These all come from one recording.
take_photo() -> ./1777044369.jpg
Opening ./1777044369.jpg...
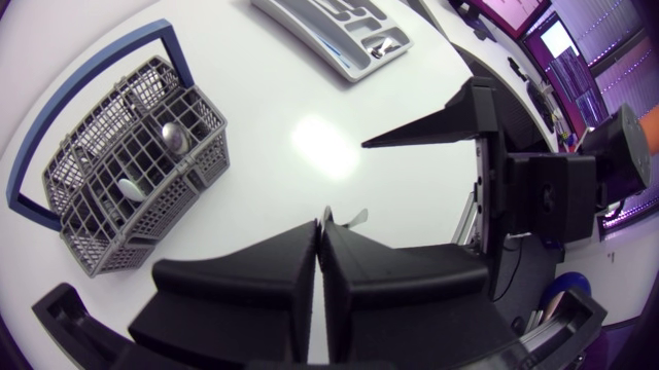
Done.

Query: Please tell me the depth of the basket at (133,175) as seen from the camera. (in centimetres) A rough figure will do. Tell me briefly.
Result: The scene depth at the basket at (133,175) is 17 centimeters.
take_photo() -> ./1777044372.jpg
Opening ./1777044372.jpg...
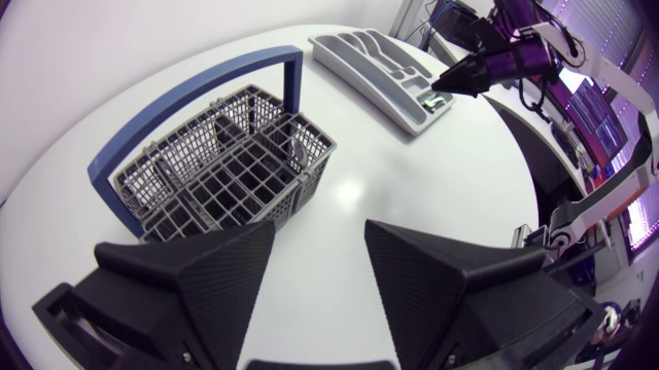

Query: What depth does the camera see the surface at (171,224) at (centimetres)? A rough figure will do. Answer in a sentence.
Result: The estimated depth of the surface at (171,224) from the camera is 17 centimeters.
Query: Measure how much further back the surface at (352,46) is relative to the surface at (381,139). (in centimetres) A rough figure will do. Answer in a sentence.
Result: From the viewpoint, the surface at (352,46) is farther than the surface at (381,139) by approximately 10 centimeters.
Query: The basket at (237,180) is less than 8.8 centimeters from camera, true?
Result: No.
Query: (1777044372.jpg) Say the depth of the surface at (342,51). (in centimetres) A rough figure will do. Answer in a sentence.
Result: In camera coordinates, the surface at (342,51) has a depth of 57 centimeters.
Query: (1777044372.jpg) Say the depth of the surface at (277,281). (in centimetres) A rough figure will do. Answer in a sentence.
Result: The distance between the lens and the surface at (277,281) is 27 centimeters.
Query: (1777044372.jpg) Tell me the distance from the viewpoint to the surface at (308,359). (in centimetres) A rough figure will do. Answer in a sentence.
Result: The camera sees the surface at (308,359) at a depth of 22 centimeters.
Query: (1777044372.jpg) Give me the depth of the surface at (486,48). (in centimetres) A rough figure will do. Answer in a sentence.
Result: Relative to the camera, the surface at (486,48) sits at a depth of 23 centimeters.
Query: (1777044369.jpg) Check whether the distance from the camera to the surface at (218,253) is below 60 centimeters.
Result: Yes.
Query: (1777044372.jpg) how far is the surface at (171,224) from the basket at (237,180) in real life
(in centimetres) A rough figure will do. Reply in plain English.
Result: Straight-line distance, the basket at (237,180) to the surface at (171,224): 8 centimeters.
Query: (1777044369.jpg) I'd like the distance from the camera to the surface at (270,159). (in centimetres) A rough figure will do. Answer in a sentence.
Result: The camera sees the surface at (270,159) at a depth of 34 centimeters.
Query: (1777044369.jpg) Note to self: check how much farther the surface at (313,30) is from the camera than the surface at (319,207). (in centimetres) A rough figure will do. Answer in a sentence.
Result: Seen from the camera, the surface at (313,30) lies further off than the surface at (319,207) by about 12 centimeters.
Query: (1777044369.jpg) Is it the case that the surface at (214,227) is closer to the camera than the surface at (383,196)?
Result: Yes.
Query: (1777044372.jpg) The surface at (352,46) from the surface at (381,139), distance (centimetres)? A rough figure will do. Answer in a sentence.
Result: A straight line from the surface at (352,46) to the surface at (381,139) would be 28 centimeters long.
